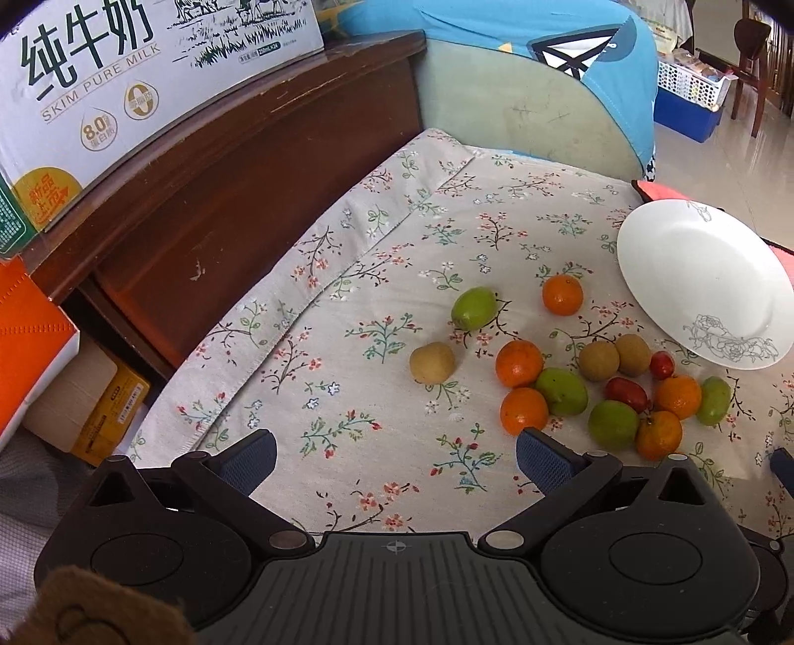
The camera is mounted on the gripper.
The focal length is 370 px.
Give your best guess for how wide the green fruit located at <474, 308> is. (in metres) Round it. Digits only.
0.04
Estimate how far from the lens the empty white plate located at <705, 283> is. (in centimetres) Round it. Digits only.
25
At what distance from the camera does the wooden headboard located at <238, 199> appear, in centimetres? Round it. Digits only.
26
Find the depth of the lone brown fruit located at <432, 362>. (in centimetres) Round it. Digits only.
23
